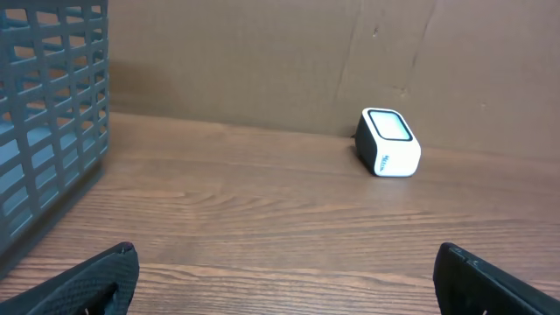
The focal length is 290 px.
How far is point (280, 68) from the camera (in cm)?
57.5
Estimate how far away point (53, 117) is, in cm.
25.9
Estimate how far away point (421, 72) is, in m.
0.593
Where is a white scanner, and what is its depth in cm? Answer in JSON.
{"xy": [389, 144], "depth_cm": 49.3}
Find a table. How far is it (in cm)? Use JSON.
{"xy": [263, 220], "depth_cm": 37.3}
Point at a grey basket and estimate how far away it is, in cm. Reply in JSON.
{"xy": [44, 115], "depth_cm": 24.6}
